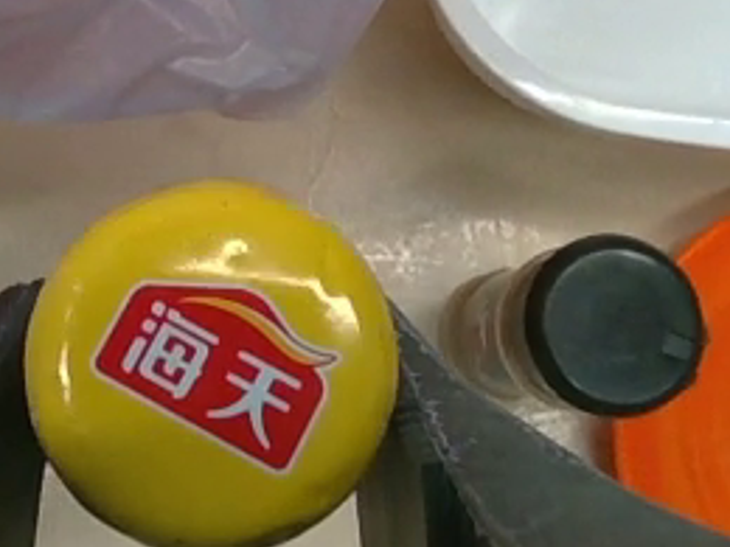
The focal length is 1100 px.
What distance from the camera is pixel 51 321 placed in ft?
0.330

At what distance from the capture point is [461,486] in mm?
86

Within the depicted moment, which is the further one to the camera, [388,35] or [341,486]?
[388,35]

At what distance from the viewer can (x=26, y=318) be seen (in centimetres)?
12.6

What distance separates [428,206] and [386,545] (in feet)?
0.820

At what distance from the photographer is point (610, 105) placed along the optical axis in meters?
0.285

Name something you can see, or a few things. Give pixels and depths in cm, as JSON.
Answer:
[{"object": "round yellow cap", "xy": [211, 366], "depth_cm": 9.8}]

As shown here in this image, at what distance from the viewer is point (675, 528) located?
0.077 metres

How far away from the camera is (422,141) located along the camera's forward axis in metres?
0.360

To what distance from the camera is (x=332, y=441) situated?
100mm

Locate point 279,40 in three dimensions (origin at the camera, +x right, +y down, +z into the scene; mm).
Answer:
(-13, -35, 161)

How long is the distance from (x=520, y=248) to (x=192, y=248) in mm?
268

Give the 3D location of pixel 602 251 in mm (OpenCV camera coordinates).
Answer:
(53, -6, 255)

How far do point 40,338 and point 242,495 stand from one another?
0.078ft

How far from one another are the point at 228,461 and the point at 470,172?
27.2 cm

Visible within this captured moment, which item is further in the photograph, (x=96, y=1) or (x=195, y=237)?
(x=96, y=1)

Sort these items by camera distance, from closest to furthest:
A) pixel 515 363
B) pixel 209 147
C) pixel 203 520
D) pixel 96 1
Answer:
pixel 203 520 < pixel 96 1 < pixel 515 363 < pixel 209 147

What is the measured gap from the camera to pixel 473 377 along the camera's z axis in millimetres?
331
